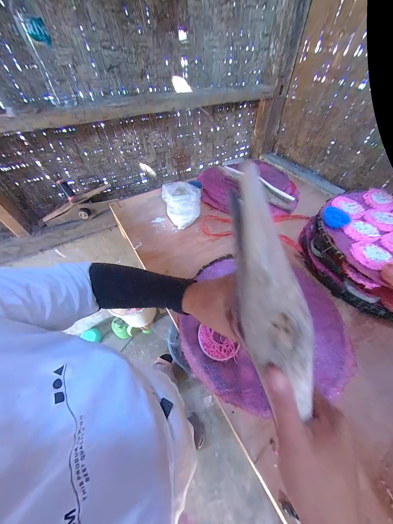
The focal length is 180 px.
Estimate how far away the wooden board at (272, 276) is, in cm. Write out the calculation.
Opposite edges: (231, 192), (308, 419)
Real size ≈ 23.5 cm
Size in pixels = √((308 - 231)² + (419 - 192)²) = 240 px
Distance from the camera = focal length × real size / size in pixels = 180 × 23.5 / 240 = 17.6 cm
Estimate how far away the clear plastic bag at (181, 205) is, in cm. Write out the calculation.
Opposite edges: (181, 181), (181, 229)
Real size ≈ 15.7 cm
Size in pixels = 229 - 181 = 48 px
Distance from the camera = focal length × real size / size in pixels = 180 × 15.7 / 48 = 58.9 cm
